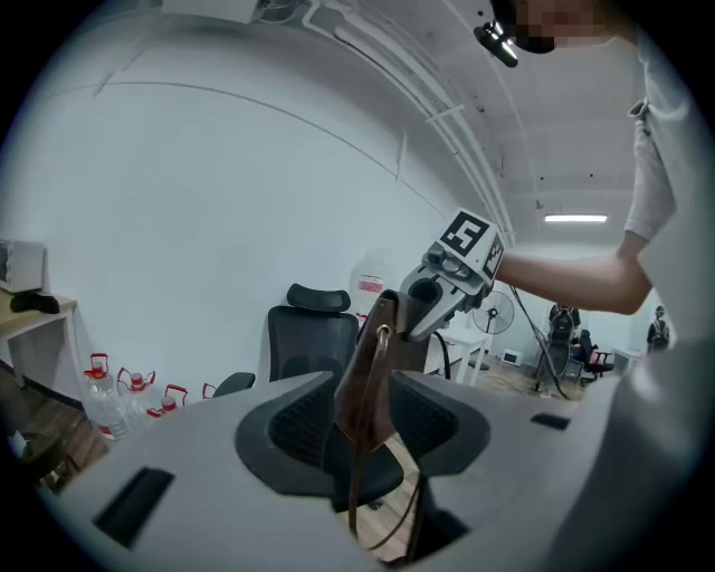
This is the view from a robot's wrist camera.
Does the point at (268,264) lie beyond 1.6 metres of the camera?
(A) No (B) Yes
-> (A) No
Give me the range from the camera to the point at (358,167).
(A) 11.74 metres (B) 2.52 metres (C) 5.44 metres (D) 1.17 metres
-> (D) 1.17 metres
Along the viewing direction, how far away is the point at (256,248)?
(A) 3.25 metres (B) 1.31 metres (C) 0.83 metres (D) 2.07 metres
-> (C) 0.83 metres
